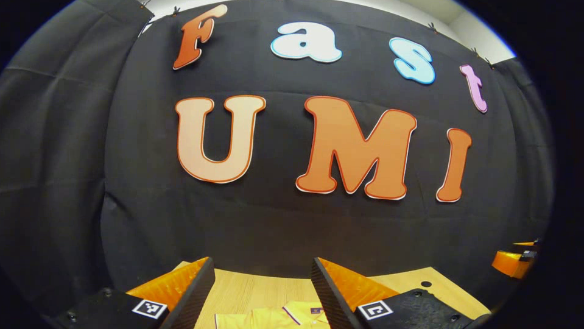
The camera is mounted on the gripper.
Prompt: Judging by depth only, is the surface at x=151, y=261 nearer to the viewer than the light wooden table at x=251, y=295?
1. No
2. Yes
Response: 1

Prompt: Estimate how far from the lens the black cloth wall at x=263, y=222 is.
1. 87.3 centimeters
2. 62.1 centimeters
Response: 2

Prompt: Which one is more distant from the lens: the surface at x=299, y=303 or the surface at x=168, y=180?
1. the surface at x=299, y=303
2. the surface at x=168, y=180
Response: 2

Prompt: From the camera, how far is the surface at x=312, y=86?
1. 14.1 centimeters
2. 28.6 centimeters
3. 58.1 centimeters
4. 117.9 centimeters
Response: 3

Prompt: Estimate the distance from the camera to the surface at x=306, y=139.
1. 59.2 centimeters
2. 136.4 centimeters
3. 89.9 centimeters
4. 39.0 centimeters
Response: 1

